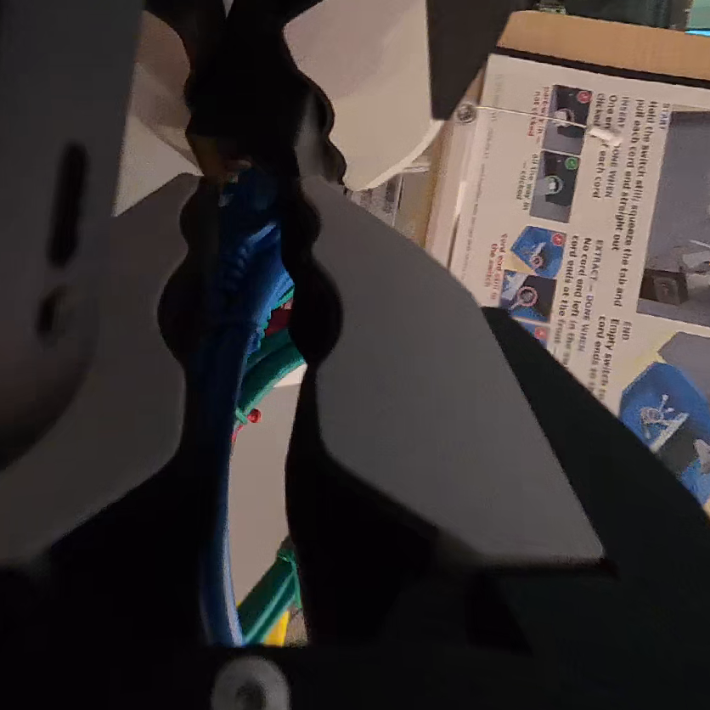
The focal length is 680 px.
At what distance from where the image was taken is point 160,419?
0.256 ft

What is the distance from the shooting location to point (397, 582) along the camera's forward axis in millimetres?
75

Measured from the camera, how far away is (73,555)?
0.217ft

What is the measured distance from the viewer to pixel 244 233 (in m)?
0.132

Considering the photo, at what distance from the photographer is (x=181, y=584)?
115 millimetres

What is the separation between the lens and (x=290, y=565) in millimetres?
167

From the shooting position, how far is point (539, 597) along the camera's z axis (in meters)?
0.069

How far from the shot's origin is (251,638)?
16.2 centimetres
